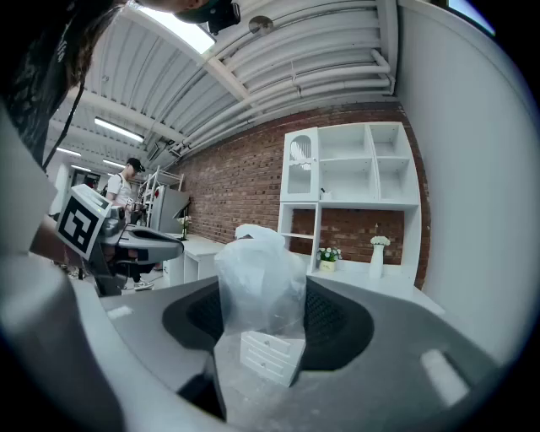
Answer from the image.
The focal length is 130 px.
Operator: closest to cam between the spot at pixel <300, 216> and the spot at pixel <167, 201>?
[A] the spot at pixel <167, 201>
[B] the spot at pixel <300, 216>
Robot: [B]
Operator: The spot at pixel <293, 143> — depth?
[A] 101 centimetres
[B] 471 centimetres
[C] 1019 centimetres
[D] 218 centimetres
Robot: [A]
Operator: camera to the spot at pixel <353, 124> distance pls
[A] 36 centimetres
[B] 162 centimetres
[C] 345 centimetres
[D] 76 centimetres
Robot: [D]
Operator: Report the depth value at the spot at pixel <261, 116>.
[A] 86 centimetres
[B] 49 centimetres
[C] 148 centimetres
[D] 29 centimetres
Robot: [C]
